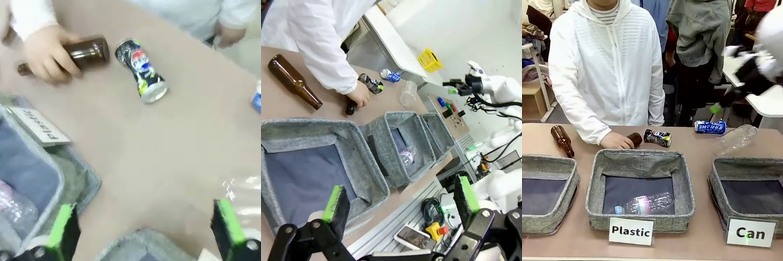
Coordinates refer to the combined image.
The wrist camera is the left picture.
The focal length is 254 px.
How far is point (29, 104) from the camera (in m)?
0.482
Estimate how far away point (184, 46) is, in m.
0.454
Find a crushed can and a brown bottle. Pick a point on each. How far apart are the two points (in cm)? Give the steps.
Crushed can: pixel (140, 69), depth ≈ 40.4 cm
Brown bottle: pixel (88, 52), depth ≈ 43.5 cm
Offset across the image ≈ 10.5 cm
Depth offset = 43.5 - 40.4 = 3.1 cm
Straight-line distance = √(offset across the image² + depth offset²) = √(10.5² + 3.1²) = 10.9 cm
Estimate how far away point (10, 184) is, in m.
0.444
